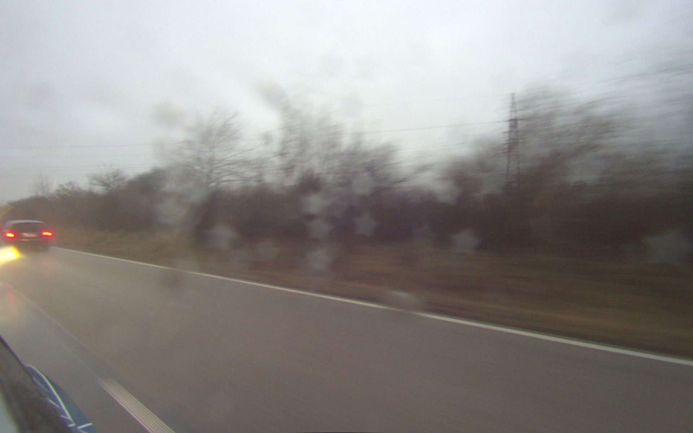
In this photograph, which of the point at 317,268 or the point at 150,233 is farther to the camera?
the point at 150,233

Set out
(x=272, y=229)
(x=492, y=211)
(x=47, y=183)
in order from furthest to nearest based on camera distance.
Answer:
(x=47, y=183), (x=272, y=229), (x=492, y=211)

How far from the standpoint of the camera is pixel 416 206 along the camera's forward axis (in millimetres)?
11684

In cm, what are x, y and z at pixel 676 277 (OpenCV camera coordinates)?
(592, 107, 636)

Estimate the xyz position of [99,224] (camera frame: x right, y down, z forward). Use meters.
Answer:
(-20.75, 0.78, 30.86)

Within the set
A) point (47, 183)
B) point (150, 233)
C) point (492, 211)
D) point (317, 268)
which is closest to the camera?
point (492, 211)

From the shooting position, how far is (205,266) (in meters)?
12.7

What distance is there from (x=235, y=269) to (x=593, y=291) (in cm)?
1054

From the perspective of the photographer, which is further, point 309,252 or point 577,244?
point 309,252

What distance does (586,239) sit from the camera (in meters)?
7.99

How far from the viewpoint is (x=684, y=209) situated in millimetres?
6938

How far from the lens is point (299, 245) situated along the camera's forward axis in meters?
13.5

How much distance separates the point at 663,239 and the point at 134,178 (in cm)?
3628

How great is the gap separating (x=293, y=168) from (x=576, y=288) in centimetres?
1104

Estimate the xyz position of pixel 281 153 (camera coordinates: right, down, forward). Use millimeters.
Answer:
(-2830, -2838, 17137)

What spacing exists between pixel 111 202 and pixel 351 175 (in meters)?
26.9

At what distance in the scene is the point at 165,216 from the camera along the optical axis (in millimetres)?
23595

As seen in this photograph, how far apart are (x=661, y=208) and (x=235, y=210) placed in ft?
49.3

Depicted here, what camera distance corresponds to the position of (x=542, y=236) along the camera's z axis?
8522mm

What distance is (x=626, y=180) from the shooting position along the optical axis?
7830 mm

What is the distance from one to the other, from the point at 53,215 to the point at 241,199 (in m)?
42.0

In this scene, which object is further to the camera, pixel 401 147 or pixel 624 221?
pixel 401 147

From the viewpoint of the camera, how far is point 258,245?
14.8m
